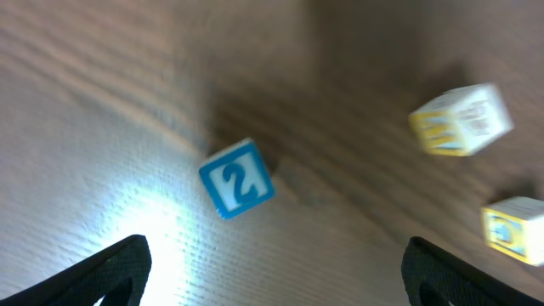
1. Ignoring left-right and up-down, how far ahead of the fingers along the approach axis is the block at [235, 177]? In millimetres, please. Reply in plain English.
The along-axis distance from the fingertips to the block at [235, 177] works out to 45 millimetres.
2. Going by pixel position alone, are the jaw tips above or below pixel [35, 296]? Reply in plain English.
In the image, the jaw tips are above pixel [35, 296].
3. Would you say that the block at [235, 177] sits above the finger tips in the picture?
Yes.
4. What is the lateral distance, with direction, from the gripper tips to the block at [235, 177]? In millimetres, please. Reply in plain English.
In the left-right direction, the block at [235, 177] is displaced from the claw by 18 millimetres left.
